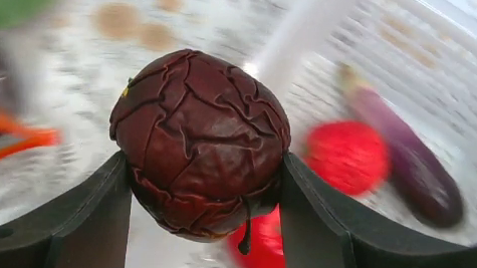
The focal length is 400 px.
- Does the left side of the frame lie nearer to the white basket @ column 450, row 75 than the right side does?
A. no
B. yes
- A.
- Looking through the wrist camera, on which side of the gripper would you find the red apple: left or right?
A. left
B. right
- B.
